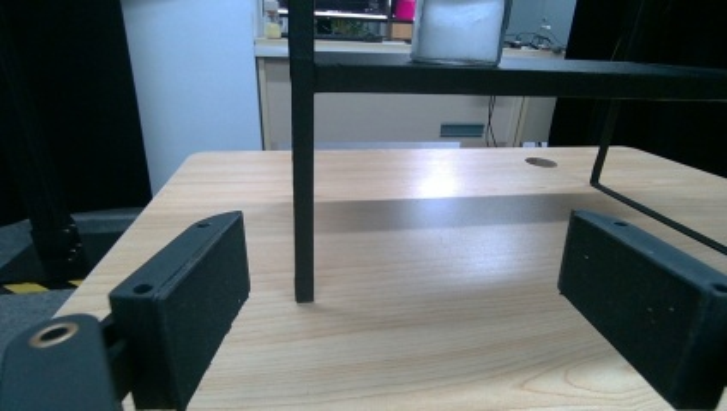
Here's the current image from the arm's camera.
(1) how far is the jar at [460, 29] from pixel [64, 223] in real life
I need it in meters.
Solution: Approx. 1.5 meters
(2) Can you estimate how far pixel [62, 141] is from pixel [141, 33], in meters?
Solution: Approx. 0.5 meters
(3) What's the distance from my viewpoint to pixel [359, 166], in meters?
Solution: Approx. 0.6 meters
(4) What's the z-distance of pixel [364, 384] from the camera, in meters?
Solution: Approx. 0.2 meters
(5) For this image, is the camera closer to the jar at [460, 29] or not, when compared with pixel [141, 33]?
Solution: Yep
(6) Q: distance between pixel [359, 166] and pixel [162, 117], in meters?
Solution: Approx. 1.2 meters
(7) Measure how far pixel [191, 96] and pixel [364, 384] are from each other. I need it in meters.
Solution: Approx. 1.5 meters
